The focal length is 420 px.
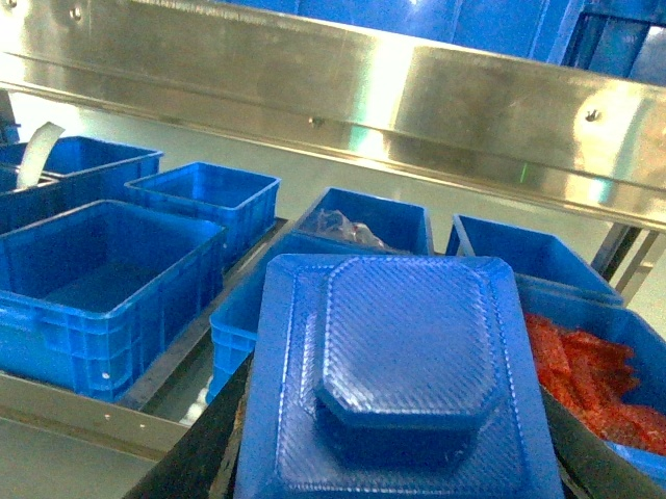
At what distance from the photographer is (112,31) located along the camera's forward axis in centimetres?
34.5

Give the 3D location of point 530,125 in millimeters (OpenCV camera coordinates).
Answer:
(142, -102, 316)

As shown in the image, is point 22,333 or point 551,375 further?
point 551,375

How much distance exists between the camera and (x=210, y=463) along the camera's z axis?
0.197ft

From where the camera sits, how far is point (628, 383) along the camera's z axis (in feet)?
2.711

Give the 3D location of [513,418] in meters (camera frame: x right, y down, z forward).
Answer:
(0.026, 0.024, 0.063)

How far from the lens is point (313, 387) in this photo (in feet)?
0.203

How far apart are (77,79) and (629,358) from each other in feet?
3.355

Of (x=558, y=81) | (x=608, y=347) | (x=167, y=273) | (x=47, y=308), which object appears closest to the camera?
(x=558, y=81)

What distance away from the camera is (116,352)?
24.66 inches

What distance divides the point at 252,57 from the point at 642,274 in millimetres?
1211

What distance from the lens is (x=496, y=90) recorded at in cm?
31.0

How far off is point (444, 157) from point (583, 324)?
0.793 meters

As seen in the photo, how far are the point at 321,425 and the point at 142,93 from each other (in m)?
0.390

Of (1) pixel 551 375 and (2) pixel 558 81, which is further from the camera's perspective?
(1) pixel 551 375

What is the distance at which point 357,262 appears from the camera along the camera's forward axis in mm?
71

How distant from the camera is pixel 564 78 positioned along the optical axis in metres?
0.299

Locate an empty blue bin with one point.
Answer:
[104, 282]
